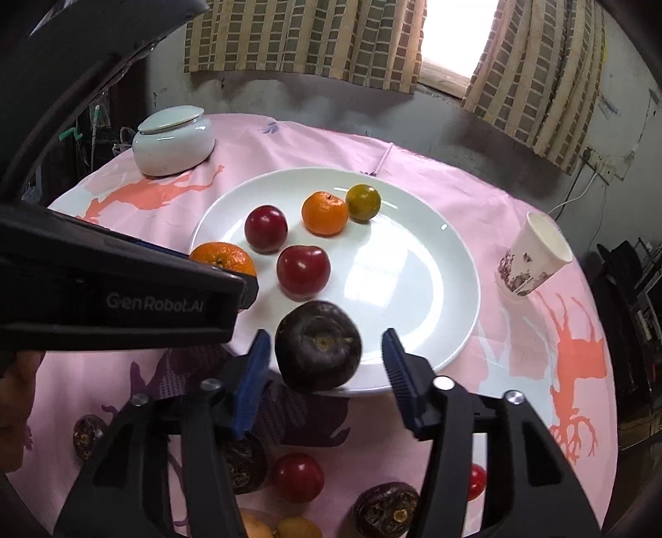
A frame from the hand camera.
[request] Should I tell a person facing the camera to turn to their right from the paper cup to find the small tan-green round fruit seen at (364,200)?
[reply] yes
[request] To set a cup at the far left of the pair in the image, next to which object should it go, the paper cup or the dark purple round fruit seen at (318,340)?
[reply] the dark purple round fruit
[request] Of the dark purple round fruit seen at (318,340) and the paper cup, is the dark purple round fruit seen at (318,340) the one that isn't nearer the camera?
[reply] no
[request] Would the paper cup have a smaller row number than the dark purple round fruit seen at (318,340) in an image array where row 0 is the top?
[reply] yes
